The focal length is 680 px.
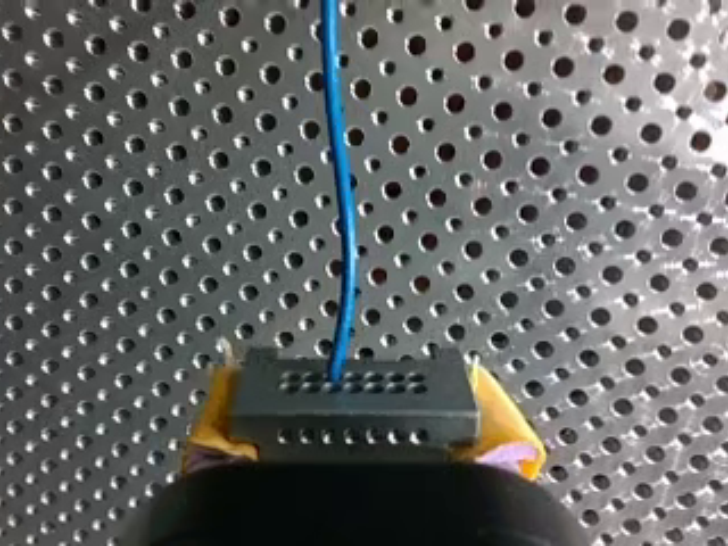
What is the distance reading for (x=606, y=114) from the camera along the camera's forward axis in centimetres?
28.7

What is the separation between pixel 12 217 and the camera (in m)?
0.332

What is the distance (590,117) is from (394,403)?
0.213 m

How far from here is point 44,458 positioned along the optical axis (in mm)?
367

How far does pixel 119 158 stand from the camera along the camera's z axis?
317 mm

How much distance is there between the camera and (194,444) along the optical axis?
113 millimetres

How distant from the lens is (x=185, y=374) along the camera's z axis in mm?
346

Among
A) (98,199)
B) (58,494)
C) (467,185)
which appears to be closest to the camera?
(467,185)

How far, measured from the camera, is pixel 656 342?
30.9cm

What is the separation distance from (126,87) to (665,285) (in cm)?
25.4

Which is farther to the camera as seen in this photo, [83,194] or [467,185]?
[83,194]

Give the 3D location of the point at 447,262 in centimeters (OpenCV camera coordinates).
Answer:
(3.8, -0.5, 31.6)

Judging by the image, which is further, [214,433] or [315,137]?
[315,137]

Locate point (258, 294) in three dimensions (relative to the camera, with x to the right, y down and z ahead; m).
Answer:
(-0.051, 0.010, 0.326)

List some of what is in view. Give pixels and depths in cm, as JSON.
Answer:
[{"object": "black connector", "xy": [356, 396], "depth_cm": 11.5}]

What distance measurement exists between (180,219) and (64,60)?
8.6cm

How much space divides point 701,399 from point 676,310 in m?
0.044

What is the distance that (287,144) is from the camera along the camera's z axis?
31.1 centimetres
